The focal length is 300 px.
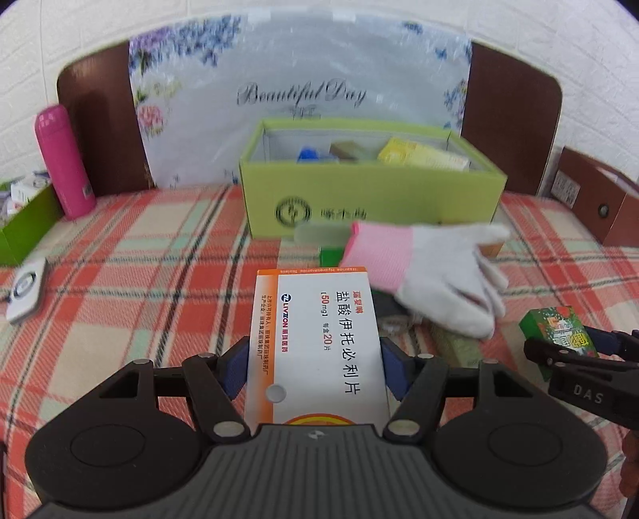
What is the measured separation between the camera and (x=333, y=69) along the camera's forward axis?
32.3 cm

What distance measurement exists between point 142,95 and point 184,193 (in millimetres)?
167

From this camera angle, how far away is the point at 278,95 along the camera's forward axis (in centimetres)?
34.4

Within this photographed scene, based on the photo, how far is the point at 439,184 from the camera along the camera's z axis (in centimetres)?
26.9

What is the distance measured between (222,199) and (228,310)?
19.3 centimetres

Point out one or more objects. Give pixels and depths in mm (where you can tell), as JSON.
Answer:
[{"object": "lime-green storage box", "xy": [372, 192], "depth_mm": 277}, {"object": "pink flask", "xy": [62, 160]}, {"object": "yellow pack", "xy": [419, 154], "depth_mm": 344}, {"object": "plaid cloth", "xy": [132, 288], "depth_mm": 257}]

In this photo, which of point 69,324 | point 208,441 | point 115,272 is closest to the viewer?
point 208,441

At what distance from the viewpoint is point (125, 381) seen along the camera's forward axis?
0.247 feet

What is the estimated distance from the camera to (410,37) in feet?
0.950

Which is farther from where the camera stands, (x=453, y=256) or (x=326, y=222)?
(x=326, y=222)

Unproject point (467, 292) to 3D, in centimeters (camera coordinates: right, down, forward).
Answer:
(11.5, 1.7, 20.3)

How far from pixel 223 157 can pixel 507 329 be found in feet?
1.380

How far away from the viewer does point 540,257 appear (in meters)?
0.307

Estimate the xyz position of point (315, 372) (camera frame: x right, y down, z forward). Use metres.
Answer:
(0.000, 0.045, 0.126)

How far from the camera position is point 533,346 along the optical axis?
0.581 feet

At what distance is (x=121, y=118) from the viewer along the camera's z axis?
0.334 metres

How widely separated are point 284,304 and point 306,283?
0.056 ft

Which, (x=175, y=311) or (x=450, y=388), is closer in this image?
(x=450, y=388)
